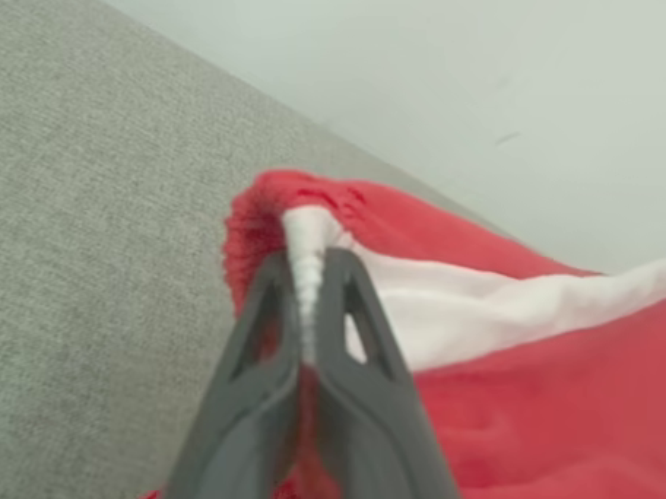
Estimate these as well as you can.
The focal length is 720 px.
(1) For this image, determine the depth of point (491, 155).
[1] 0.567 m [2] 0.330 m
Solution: 1
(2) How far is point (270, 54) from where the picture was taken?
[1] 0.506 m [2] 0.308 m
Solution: 1
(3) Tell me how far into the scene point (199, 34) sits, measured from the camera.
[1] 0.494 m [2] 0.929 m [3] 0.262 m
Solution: 1
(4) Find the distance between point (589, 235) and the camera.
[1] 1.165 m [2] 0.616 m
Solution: 2
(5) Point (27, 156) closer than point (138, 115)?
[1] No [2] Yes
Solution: 2
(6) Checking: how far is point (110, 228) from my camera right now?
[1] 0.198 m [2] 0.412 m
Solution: 1
